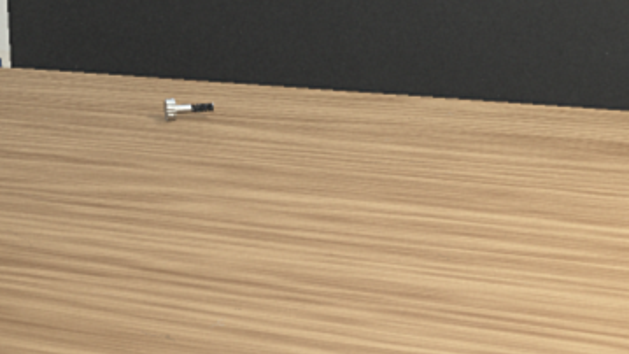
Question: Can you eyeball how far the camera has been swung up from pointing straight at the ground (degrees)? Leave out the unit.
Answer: 74

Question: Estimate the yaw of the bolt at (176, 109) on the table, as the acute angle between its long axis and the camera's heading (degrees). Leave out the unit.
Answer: 74

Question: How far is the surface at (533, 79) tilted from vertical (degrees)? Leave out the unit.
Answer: 0

